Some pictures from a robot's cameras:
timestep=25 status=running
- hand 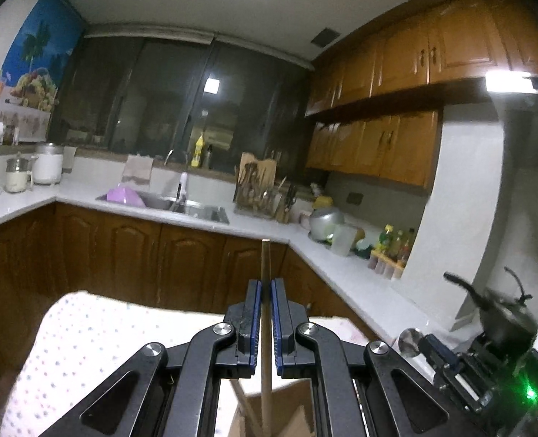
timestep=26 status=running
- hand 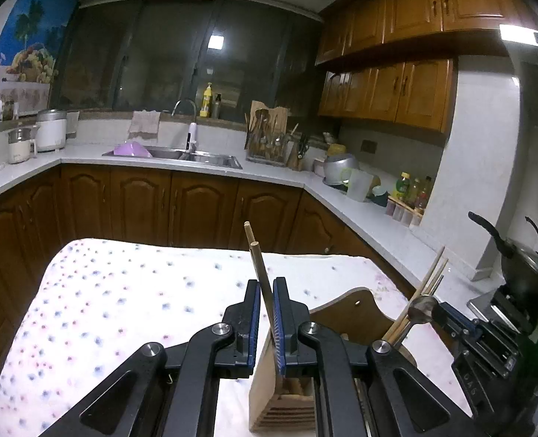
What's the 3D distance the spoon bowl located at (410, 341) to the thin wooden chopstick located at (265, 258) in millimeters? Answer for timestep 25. 187 millimetres.
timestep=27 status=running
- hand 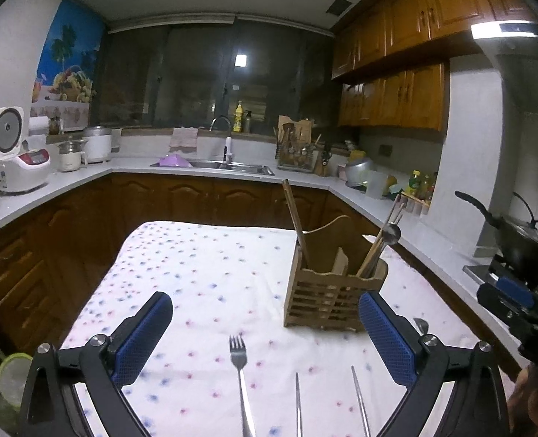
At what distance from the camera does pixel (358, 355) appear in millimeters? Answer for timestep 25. 66 millimetres.
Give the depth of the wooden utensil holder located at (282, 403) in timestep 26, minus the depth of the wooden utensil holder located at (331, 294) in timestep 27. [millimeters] -191 millimetres.
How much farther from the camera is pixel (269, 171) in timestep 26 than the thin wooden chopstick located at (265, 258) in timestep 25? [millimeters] 1236 millimetres.
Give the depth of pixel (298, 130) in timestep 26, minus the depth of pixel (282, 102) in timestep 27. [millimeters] -362 millimetres.
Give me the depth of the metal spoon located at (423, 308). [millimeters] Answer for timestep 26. 178 millimetres.
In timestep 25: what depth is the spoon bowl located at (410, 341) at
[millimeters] 178 millimetres.
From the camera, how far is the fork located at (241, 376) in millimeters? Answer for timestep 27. 248 millimetres.
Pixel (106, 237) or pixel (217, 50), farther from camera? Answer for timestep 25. Pixel (217, 50).
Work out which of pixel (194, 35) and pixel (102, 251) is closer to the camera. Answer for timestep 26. Pixel (102, 251).
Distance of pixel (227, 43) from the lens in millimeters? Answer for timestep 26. 1421 millimetres.
